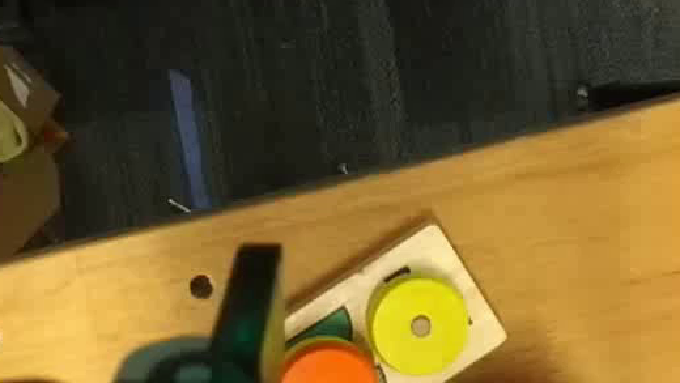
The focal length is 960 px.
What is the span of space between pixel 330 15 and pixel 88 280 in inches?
42.94

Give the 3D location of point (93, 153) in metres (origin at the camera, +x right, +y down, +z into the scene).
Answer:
(-0.360, -0.056, 1.410)

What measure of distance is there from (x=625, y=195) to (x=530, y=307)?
5.7 cm

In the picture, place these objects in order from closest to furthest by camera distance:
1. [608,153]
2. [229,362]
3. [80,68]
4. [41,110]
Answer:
1. [229,362]
2. [608,153]
3. [41,110]
4. [80,68]

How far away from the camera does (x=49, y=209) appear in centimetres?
127.5

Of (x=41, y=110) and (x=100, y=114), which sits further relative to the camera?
(x=100, y=114)

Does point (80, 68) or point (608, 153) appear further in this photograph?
point (80, 68)

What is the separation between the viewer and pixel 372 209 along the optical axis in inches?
14.28

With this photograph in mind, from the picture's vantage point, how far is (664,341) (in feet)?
1.227

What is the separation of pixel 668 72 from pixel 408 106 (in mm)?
407

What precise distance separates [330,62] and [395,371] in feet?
3.592

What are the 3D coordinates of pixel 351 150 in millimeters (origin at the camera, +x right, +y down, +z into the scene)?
(17, -62, 1441)

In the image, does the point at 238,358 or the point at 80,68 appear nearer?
the point at 238,358

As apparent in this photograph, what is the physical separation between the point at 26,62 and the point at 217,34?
0.271 metres

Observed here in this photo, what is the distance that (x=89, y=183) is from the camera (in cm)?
141.8

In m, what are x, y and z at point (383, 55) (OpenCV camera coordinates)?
(0.066, -0.204, 1.429)

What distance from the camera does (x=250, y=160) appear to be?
4.702 ft

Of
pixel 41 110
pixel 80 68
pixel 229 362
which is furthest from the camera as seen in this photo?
pixel 80 68

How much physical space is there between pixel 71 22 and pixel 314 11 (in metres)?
0.349

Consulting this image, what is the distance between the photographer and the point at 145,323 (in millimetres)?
373

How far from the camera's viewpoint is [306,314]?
1.170 ft

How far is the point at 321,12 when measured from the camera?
4.638 feet

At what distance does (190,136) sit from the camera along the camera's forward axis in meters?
1.421
